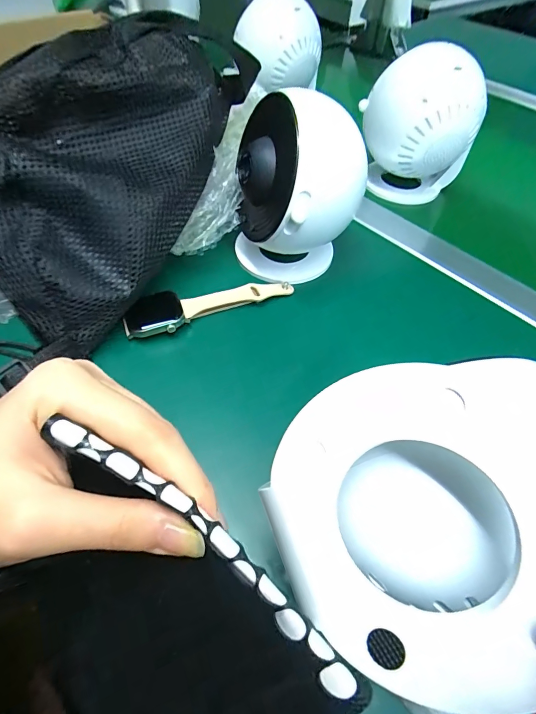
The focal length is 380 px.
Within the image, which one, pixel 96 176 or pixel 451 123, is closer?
pixel 96 176

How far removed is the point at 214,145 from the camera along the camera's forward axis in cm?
30.3

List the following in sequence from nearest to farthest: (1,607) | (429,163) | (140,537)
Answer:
(140,537), (1,607), (429,163)

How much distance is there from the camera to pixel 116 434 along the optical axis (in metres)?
0.12

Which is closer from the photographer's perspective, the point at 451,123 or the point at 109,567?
the point at 109,567

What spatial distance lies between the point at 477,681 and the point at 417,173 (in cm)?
41.0

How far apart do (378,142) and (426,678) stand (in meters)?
0.41

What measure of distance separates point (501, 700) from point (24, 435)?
0.14 metres

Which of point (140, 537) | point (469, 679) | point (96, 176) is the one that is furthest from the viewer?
point (96, 176)

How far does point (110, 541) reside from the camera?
116 millimetres

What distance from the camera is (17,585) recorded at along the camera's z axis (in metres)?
0.27

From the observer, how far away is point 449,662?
9.7 cm

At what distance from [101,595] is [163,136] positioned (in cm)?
33.8

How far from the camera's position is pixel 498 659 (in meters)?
0.09

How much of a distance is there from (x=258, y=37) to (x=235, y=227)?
306mm

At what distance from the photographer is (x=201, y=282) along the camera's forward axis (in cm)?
31.0

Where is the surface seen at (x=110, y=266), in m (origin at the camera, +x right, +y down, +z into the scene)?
(-0.102, -0.059, 0.247)

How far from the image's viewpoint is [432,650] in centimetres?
9.9

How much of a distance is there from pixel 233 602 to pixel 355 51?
972mm

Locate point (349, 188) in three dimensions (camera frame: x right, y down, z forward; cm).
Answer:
(5.7, -11.8, 26.8)

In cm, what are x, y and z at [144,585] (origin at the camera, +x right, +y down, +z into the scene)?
(-9.4, 17.5, 29.2)

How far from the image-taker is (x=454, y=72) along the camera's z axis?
1.061ft

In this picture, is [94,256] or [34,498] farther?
[94,256]
